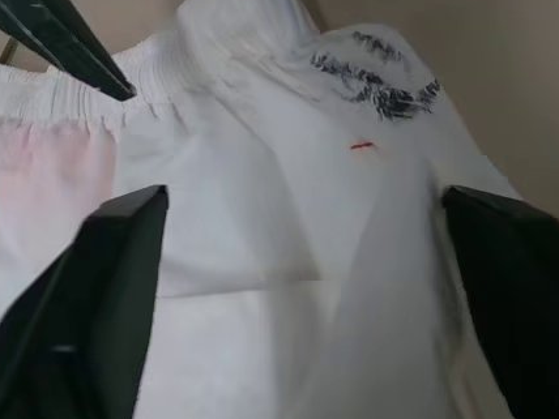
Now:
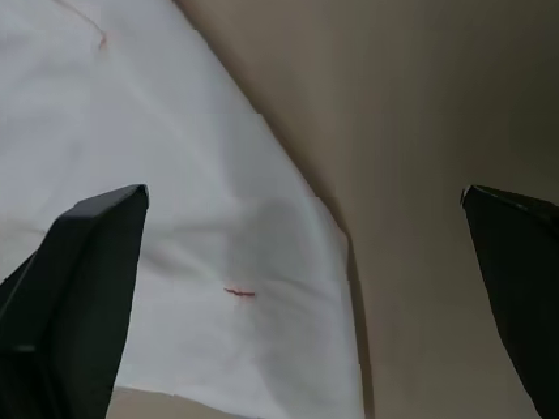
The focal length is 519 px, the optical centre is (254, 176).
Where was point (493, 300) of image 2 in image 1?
on the gripper
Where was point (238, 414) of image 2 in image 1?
out of view
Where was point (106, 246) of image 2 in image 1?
on the gripper
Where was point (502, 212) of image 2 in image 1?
on the gripper
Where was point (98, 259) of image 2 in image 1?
on the gripper
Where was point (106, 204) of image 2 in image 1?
on the gripper
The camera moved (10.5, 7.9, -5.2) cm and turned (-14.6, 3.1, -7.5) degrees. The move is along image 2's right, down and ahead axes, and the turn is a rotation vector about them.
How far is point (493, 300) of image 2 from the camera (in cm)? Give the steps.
Match in image 1: it moves with the camera, so can't triangulate
Depth ≈ 9.1 cm
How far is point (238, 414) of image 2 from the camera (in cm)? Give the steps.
Match in image 1: out of view, so can't triangulate
Depth ≈ 15.4 cm
